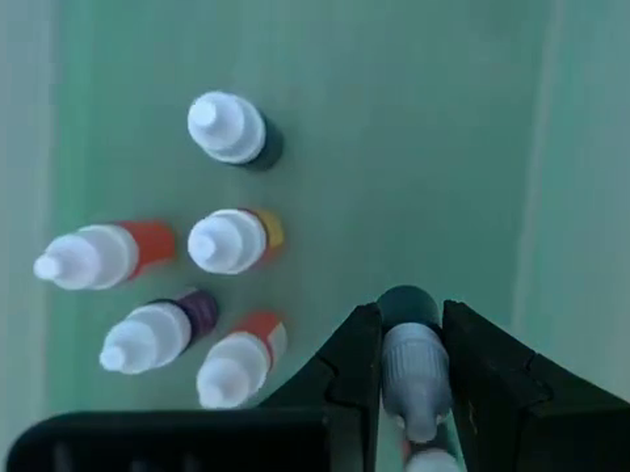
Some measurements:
### What's the minimum gripper opening that fits around the white cap near 227,131?
Something like 0.8 inches.

